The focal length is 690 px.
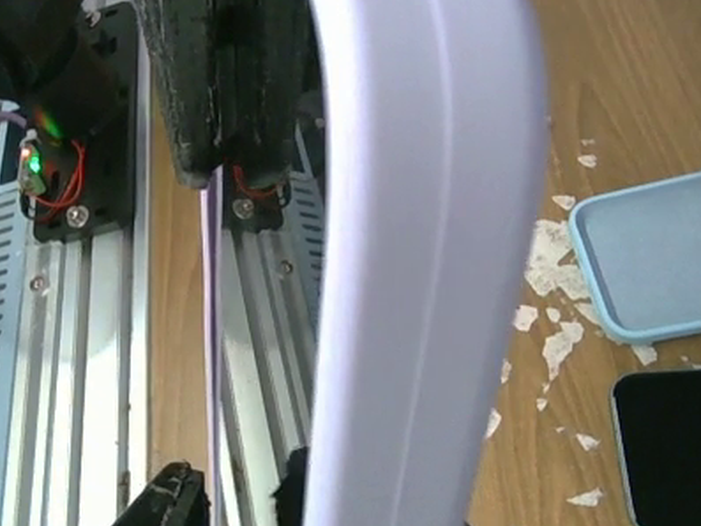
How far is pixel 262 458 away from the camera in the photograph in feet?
1.133

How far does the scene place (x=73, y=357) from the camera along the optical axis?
398mm

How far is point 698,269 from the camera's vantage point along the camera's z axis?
1.097 ft

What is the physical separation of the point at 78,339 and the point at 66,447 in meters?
0.064

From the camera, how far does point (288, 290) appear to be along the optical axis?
1.246 ft

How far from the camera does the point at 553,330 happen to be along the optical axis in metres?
0.342

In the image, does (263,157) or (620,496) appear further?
(620,496)

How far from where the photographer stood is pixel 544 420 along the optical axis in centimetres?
32.5

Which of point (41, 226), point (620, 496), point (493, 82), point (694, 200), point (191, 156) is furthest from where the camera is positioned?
point (41, 226)

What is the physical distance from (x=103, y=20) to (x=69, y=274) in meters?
0.211

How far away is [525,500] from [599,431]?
0.148ft

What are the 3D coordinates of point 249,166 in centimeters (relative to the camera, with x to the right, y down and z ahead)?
(-1.2, -1.2, 8.3)

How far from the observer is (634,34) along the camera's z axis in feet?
1.325

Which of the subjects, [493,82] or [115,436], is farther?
[115,436]

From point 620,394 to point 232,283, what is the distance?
20.4 centimetres

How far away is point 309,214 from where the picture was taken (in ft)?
1.305

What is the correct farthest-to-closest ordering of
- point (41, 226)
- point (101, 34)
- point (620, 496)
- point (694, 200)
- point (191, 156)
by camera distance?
1. point (101, 34)
2. point (41, 226)
3. point (694, 200)
4. point (620, 496)
5. point (191, 156)

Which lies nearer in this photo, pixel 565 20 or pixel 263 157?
pixel 263 157

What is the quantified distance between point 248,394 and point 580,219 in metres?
0.191

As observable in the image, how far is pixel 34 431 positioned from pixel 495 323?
1.314 feet

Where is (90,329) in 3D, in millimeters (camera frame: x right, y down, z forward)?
(-157, 40, 404)

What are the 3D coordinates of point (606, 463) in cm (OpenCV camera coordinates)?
(11.1, 8.8, 31.2)

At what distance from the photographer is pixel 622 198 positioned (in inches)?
14.02
